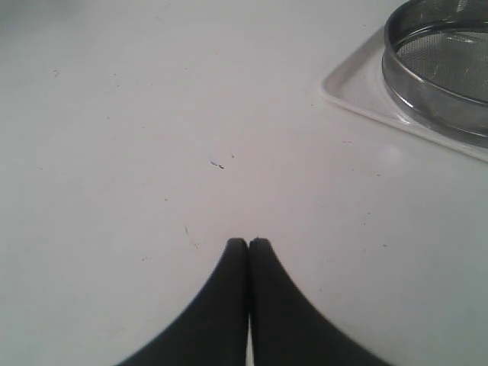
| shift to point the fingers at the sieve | 0.22 meters to the right, then 0.06 meters up. |
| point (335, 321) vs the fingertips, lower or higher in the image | Lower. |
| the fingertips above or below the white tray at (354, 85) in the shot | Below. |
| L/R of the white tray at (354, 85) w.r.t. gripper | Right. |
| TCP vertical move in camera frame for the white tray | Up. |
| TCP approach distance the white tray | 0.29 meters. |
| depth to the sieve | 0.43 meters. |
